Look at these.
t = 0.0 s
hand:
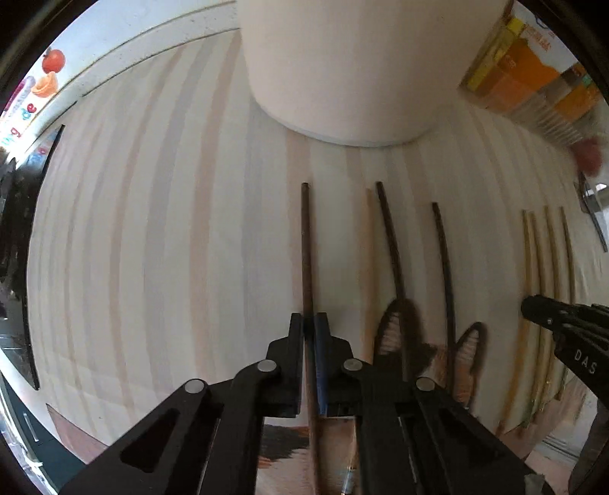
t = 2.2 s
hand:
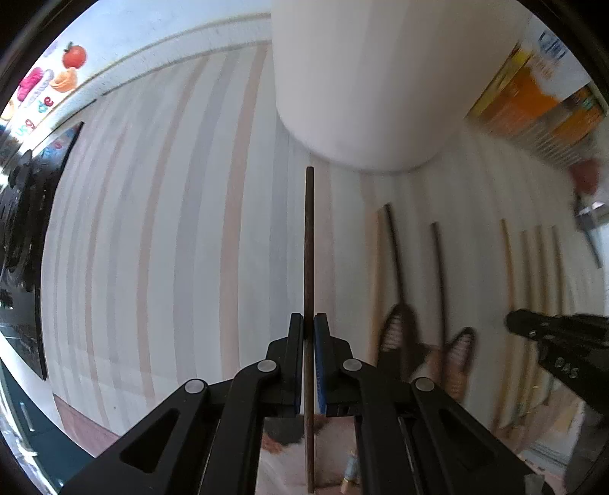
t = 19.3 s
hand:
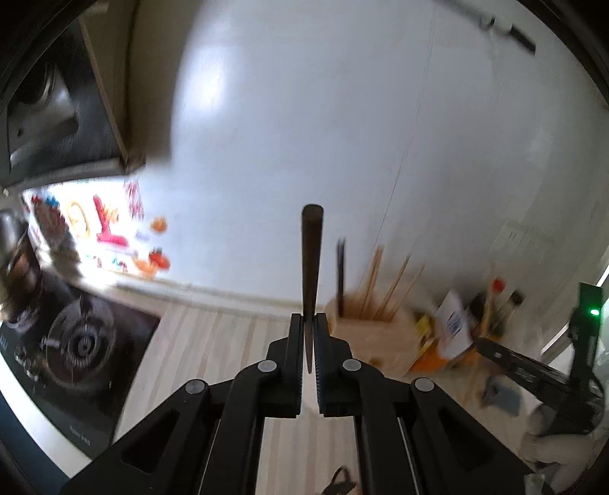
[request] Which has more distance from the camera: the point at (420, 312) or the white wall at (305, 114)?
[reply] The point at (420, 312).
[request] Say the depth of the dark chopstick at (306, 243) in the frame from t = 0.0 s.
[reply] About 15.1 centimetres.
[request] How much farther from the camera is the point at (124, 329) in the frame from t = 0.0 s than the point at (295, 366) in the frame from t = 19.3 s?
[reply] 5.8 centimetres.
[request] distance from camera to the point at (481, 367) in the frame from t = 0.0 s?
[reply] About 14.6 centimetres.
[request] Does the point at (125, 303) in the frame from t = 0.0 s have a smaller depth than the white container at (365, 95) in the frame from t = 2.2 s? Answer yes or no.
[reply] No.
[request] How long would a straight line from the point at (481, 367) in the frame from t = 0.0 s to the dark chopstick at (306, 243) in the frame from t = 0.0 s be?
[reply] About 18.7 centimetres.
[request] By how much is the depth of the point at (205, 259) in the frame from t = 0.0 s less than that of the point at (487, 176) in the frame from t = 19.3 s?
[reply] 13.4 centimetres.
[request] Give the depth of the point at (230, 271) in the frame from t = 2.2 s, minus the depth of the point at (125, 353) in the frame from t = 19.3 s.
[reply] -19.1 centimetres.
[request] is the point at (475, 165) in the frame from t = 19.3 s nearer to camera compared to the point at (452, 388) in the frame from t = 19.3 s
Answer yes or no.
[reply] Yes.
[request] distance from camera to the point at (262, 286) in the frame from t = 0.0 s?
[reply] About 15.0 centimetres.
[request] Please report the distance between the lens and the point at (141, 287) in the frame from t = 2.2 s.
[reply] About 15.7 centimetres.
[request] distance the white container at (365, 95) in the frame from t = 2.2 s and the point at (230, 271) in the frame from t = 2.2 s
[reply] About 14.2 centimetres.
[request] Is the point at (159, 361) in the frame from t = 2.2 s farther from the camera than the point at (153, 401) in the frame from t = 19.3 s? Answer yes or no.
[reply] No.
